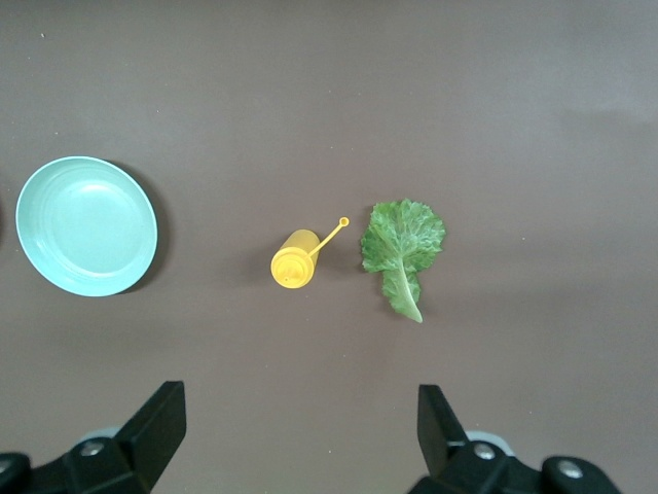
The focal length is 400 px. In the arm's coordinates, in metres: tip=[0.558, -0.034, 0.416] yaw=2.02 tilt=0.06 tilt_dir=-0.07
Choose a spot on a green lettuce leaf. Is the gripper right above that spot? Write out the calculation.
Green lettuce leaf: pixel (403, 237)
Spot straight below the gripper: (329, 242)
Gap right in the image ≈ 0.104 m
Gap up in the image ≈ 0.009 m
Image right, in the arm's axes = (cos(yaw), sin(yaw)) = (cos(2.02), sin(2.02)) = (-0.434, 0.901)
Image up, in the arm's axes = (-sin(yaw), cos(yaw)) = (-0.901, -0.434)
Move = gap right · image right + gap up · image up = 0.104 · (-0.434, 0.901) + 0.009 · (-0.901, -0.434) = (-0.053, 0.090) m
New position = tip + move = (0.558, -0.034) + (-0.053, 0.090) = (0.505, 0.056) m
Length of the move = √((-0.053)² + 0.090²) = 0.104 m
Lined up (within 0.02 m)? 0.104 ≥ 0.02, so no
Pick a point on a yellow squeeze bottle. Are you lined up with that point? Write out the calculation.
Yellow squeeze bottle: pixel (295, 259)
Spot straight below the gripper: (329, 242)
Gap right in the image ≈ -0.033 m
Gap up in the image ≈ 0.004 m
Image right, in the arm's axes = (cos(yaw), sin(yaw)) = (cos(2.02), sin(2.02)) = (-0.434, 0.901)
Image up, in the arm's axes = (-sin(yaw), cos(yaw)) = (-0.901, -0.434)
Move = gap right · image right + gap up · image up = -0.033 · (-0.434, 0.901) + 0.004 · (-0.901, -0.434) = (0.011, -0.031) m
New position = tip + move = (0.558, -0.034) + (0.011, -0.031) = (0.569, -0.065) m
Length of the move = √(0.011² + (-0.031)²) = 0.033 m
Lined up (within 0.02 m)? 0.033 ≥ 0.02, so no
